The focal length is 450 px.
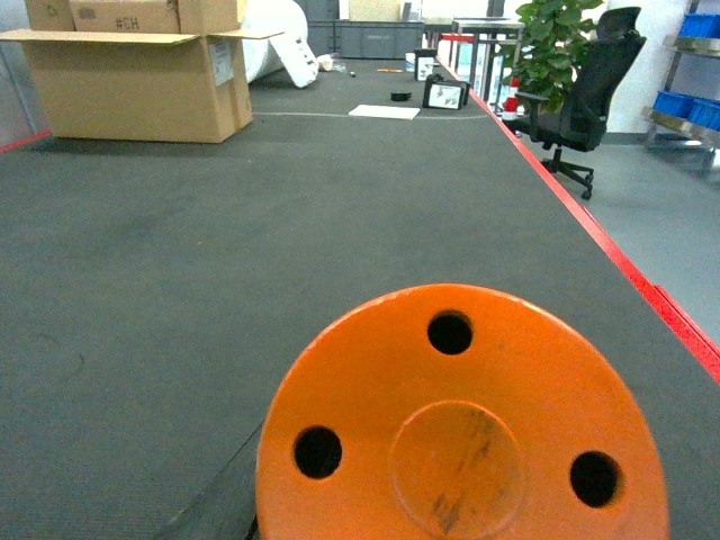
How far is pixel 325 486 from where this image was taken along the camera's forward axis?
8.1cm

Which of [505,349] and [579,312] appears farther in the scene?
[579,312]

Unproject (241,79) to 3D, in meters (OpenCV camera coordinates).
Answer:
(-0.348, -0.554, 1.242)

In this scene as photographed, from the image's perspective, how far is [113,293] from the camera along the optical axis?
57.9 centimetres

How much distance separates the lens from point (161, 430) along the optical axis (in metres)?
0.397

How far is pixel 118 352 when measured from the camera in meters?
0.481

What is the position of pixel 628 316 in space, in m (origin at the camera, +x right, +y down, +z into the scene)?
(0.319, 0.045, 0.552)

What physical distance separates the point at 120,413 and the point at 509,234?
59.9 cm

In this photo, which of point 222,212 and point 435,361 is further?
point 222,212

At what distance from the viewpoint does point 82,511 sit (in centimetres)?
33.6

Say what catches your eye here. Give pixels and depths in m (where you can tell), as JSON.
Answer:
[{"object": "potted plant", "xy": [551, 45]}, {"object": "black office chair", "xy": [584, 101]}, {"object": "orange cap", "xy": [456, 433], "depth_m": 0.083}]

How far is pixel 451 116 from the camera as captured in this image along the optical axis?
1458 millimetres

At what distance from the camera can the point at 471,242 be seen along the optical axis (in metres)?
0.717

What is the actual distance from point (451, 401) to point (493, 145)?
3.930 ft

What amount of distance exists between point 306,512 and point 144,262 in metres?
0.650

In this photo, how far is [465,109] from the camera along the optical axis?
5.069 feet

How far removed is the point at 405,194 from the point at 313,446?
0.828 metres

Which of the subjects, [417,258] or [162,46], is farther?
[162,46]
